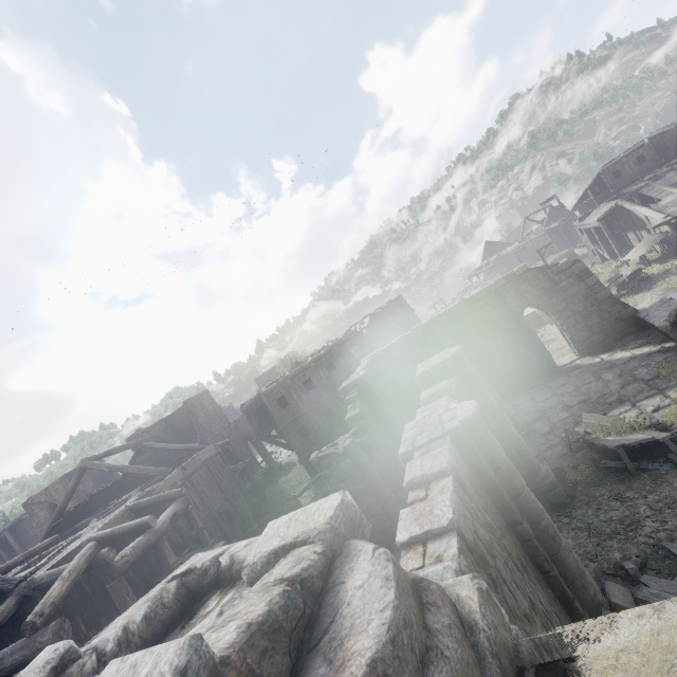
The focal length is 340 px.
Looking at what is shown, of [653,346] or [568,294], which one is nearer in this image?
[653,346]

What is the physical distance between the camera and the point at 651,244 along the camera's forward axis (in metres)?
28.9

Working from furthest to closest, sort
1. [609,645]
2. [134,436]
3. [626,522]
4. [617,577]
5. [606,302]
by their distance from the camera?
[134,436] → [606,302] → [626,522] → [617,577] → [609,645]

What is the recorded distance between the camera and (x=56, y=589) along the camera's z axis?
8.80 m

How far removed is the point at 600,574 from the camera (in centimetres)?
723

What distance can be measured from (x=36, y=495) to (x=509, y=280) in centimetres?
4435

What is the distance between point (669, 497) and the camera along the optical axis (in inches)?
333

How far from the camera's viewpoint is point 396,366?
21422 mm

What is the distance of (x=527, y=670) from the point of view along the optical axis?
1.43 metres

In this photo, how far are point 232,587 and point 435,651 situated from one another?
1292 millimetres

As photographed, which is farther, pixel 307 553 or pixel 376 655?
pixel 307 553

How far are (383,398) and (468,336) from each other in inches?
242

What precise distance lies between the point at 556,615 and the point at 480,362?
15625mm

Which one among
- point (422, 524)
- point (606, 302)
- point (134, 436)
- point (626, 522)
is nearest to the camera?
point (422, 524)

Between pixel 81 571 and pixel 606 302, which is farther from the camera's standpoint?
pixel 606 302

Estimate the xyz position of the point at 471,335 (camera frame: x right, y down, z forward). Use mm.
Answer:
(7733, -154, 19719)

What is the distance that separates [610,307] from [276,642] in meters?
21.9

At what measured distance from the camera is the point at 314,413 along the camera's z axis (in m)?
25.8

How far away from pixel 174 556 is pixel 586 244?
4823cm

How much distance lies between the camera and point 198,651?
98 centimetres

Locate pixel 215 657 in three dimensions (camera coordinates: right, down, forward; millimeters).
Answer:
(-372, 963, 1022)

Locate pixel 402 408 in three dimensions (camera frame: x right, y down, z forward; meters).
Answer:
(3.93, 4.33, 20.81)

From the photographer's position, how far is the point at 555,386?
56.6 feet
